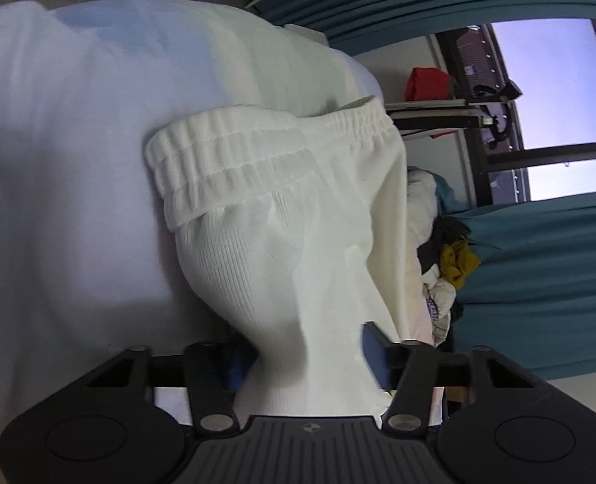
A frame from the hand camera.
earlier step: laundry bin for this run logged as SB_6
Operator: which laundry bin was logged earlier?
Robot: SB_6
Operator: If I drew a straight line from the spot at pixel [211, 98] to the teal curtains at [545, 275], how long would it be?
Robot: 2.14 m or so.
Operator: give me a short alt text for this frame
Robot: Gripper at a white garment on a bed
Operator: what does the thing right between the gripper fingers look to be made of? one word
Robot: Fabric
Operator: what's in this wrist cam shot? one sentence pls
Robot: A black two-fingered gripper is over a white ribbed garment with an elastic waistband on a pale bed, with a window and more clothes in the background.
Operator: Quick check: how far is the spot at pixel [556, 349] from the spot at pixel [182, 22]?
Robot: About 2.65 m.
